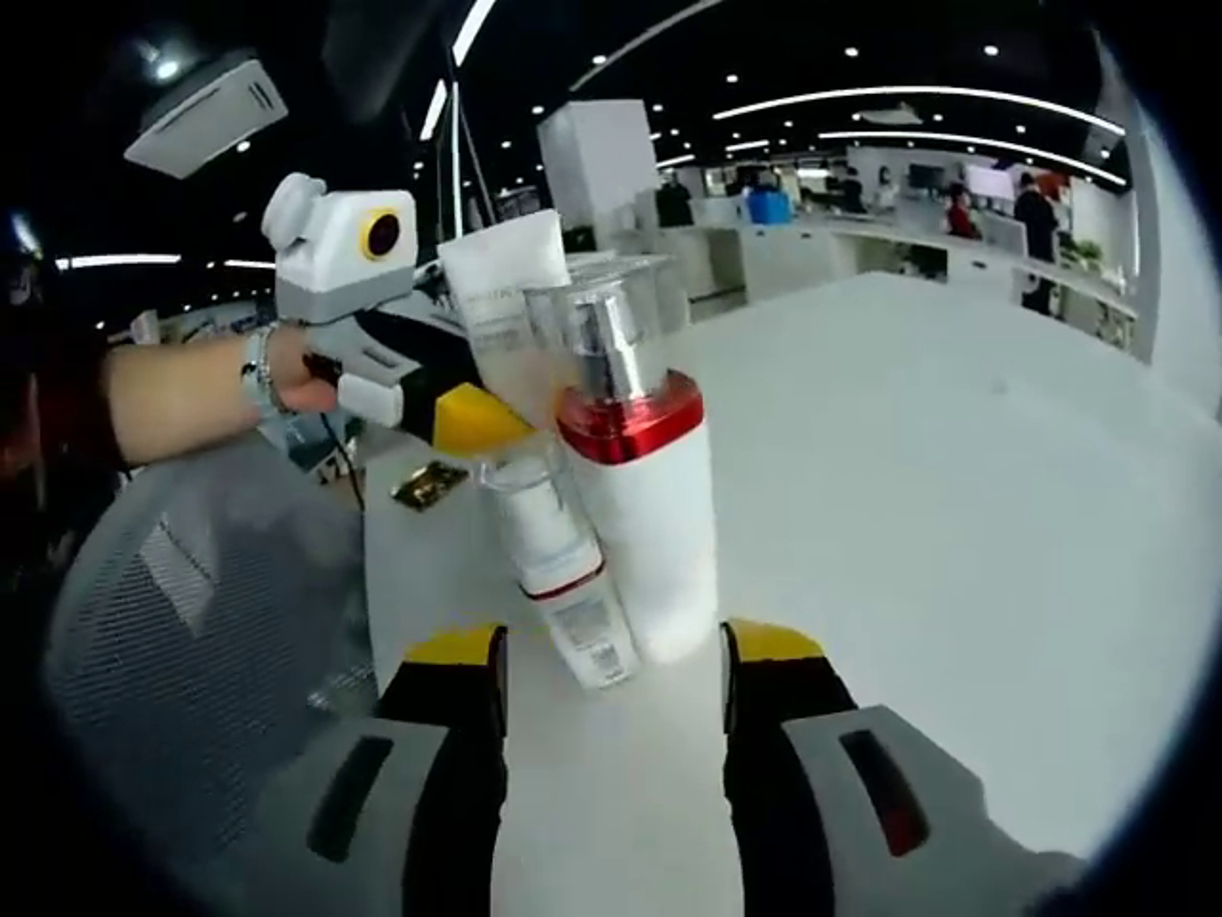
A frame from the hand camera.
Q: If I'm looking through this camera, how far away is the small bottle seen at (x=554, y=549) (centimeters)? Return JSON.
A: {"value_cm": 11.1}
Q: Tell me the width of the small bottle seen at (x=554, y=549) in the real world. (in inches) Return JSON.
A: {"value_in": 1.1}
